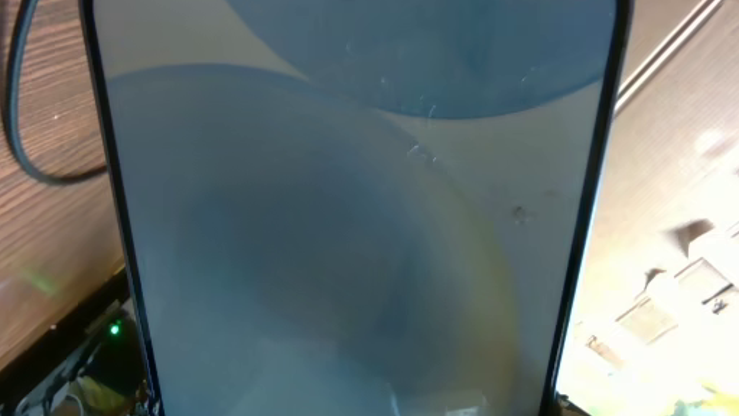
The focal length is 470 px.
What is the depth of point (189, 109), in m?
0.071
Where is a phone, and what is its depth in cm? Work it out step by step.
Position in the image: (357, 132)
Edge pixels: (126, 249), (582, 249)
Size in the image = 582 - 126 = 456 px
Real size ~ 7.5 cm
Distance = focal length * real size / size in the image = 470 * 7.5 / 456 = 7.7 cm
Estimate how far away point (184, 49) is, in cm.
6.8
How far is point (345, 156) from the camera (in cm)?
7.3
